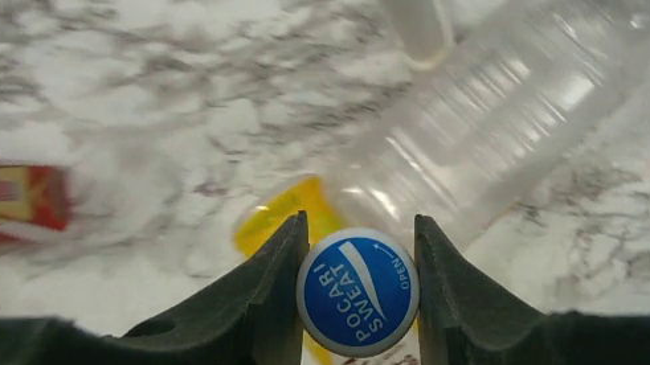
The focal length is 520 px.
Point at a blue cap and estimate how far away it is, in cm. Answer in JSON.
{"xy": [358, 278], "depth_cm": 12.2}
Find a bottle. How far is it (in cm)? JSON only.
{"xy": [481, 128], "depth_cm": 26.5}
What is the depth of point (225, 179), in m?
0.37
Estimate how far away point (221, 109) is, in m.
0.38
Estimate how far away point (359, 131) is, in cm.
35.4
